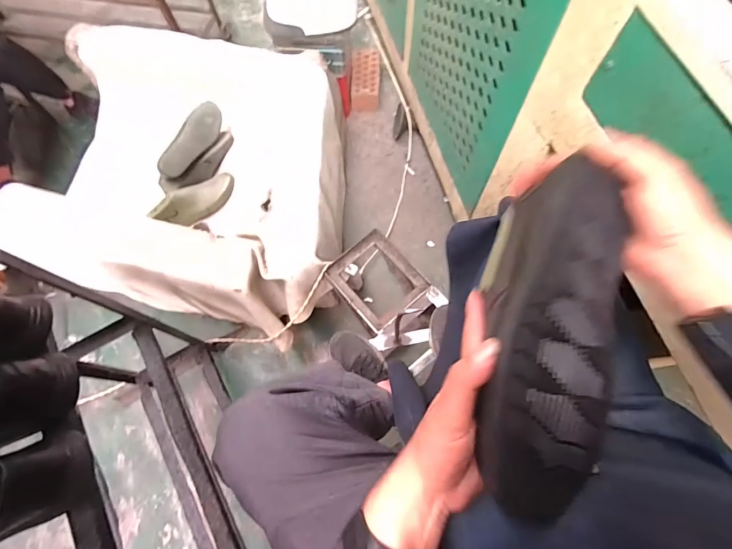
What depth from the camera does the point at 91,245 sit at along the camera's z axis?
1.250m

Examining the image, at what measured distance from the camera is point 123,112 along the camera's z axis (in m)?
1.287

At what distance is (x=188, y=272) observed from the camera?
88.2cm

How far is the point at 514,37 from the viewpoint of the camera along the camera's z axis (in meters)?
0.641

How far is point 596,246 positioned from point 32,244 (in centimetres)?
142.9

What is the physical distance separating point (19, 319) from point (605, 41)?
79.4 cm

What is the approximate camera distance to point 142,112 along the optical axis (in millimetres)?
1296

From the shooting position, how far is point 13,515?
358 millimetres

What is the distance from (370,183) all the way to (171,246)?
2.364 feet

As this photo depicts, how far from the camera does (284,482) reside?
38.0 centimetres

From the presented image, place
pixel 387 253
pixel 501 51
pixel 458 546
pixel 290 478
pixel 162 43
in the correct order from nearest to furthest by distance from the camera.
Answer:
pixel 458 546 < pixel 290 478 < pixel 501 51 < pixel 387 253 < pixel 162 43

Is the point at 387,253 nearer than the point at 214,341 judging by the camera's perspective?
Yes

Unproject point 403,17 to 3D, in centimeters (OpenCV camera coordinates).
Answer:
(11.8, -80.2, 115.7)

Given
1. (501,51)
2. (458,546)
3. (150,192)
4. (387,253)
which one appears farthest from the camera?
(150,192)

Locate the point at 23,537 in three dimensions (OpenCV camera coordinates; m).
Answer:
(-0.894, 0.688, 0.967)

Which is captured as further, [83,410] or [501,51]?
[83,410]

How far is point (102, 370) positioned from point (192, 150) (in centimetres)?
61.3

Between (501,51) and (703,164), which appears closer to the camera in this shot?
(703,164)

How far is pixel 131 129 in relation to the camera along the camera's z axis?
1.304 m

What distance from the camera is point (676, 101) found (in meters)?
0.394

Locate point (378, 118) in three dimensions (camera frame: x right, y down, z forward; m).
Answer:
(0.047, -0.599, 1.428)

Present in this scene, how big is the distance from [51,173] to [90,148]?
32.9 centimetres

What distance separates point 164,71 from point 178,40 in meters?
0.114
